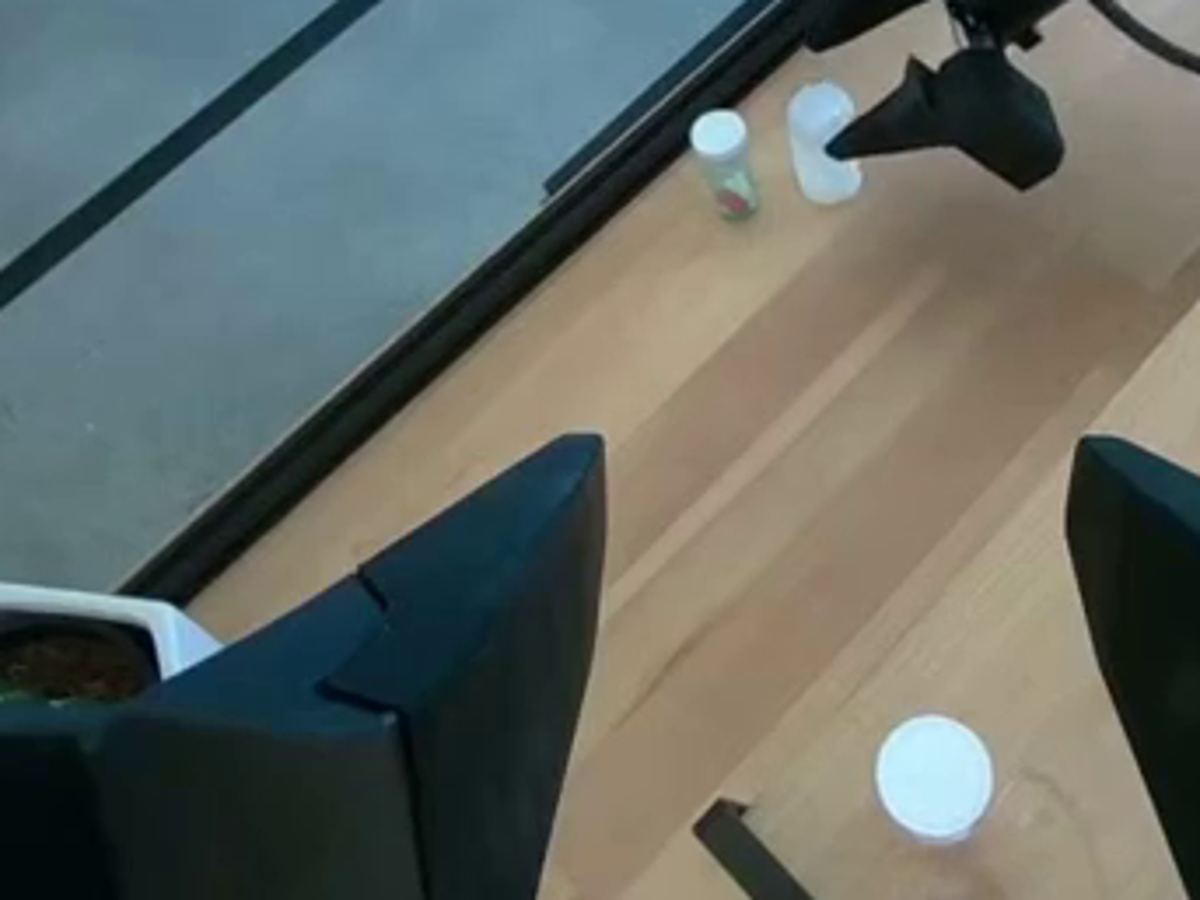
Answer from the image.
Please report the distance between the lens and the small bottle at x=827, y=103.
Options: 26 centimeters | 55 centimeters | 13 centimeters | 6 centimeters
55 centimeters
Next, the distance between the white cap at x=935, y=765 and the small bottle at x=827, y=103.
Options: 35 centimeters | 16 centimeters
35 centimeters
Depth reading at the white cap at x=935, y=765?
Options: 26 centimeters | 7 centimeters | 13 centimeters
26 centimeters
